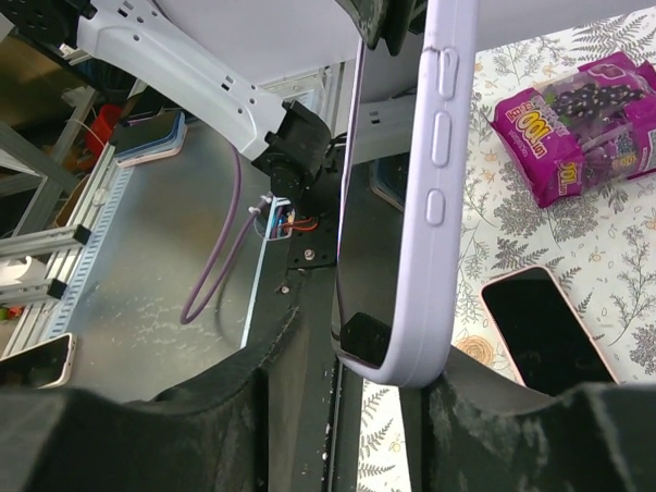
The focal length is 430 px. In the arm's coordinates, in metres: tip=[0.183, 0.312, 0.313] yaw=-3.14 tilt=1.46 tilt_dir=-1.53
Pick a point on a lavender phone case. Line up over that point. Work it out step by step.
Lavender phone case: at (426, 287)
Going straight down, the gripper lands at: (455, 455)
Offset right in the image ≈ 0.036 m, after correcting for the viewing angle (in raw pixels, the point is left of the landing spot)
Offset up in the image ≈ -0.025 m, after correcting for the viewing angle (in raw pixels, the point is above the landing spot)
Image right, in the arm's axes = (cos(yaw), sin(yaw)) = (cos(-3.14), sin(-3.14)) = (-1.000, -0.002)
Image up, in the arm's axes = (-sin(yaw), cos(yaw)) = (0.002, -1.000)
Move = offset right * image right + offset up * image up = 0.036 * (-1.000, -0.002) + (-0.025) * (0.002, -1.000) = (-0.036, 0.025) m
New position = tip + move = (0.183, 0.312) + (-0.036, 0.025) = (0.147, 0.337) m
Length of the move = sqrt((-0.036)^2 + 0.025^2) = 0.044 m
Lined up before moving (within 0.02 m)? 0.044 >= 0.02, so no
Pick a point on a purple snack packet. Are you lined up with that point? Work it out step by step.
Purple snack packet: at (607, 122)
Going straight down, the gripper lands at: (455, 455)
Offset right in the image ≈ 0.196 m
Offset up in the image ≈ 0.274 m
Image right, in the arm's axes = (cos(yaw), sin(yaw)) = (cos(-3.14), sin(-3.14)) = (-1.000, -0.002)
Image up, in the arm's axes = (-sin(yaw), cos(yaw)) = (0.002, -1.000)
Move = offset right * image right + offset up * image up = 0.196 * (-1.000, -0.002) + 0.274 * (0.002, -1.000) = (-0.195, -0.274) m
New position = tip + move = (0.183, 0.312) + (-0.195, -0.274) = (-0.012, 0.038) m
Length of the move = sqrt((-0.195)^2 + (-0.274)^2) = 0.336 m
Lined up (within 0.02 m)? 0.336 >= 0.02, so no
